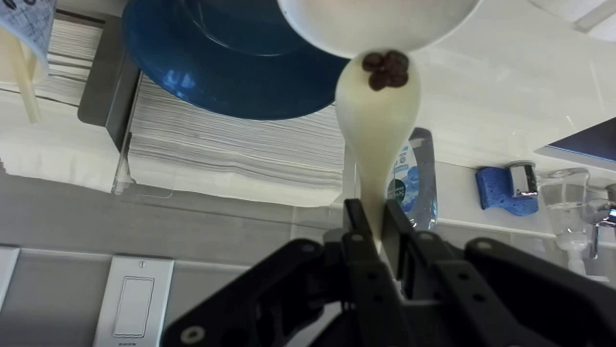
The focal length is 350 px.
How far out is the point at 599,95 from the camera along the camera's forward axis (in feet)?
1.318

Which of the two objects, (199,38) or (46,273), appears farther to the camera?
(46,273)

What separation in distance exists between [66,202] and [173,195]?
0.117m

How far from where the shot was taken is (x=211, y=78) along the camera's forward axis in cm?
33.7

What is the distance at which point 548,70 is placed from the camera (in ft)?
1.198

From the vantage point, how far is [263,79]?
35.3cm

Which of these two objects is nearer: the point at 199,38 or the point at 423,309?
the point at 423,309

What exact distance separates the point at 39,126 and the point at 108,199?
0.394 feet

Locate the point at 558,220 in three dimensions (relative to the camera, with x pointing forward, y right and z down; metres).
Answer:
(0.617, 0.435, 0.079)

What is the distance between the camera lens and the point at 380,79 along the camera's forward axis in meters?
0.157

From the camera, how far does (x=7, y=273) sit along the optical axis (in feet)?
1.247

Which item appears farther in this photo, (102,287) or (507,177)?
(507,177)

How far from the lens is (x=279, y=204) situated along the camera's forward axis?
497 mm

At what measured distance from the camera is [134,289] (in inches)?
16.03

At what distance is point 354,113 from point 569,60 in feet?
1.031

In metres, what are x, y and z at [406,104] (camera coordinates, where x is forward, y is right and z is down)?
(0.158, 0.043, -0.032)

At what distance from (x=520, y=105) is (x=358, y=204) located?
1.220 feet

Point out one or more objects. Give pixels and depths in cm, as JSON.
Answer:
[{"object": "blue bowl", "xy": [231, 91], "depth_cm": 34.6}, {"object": "white cup", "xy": [375, 33], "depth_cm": 18.7}, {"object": "cream spoon", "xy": [377, 121], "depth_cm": 15.9}]
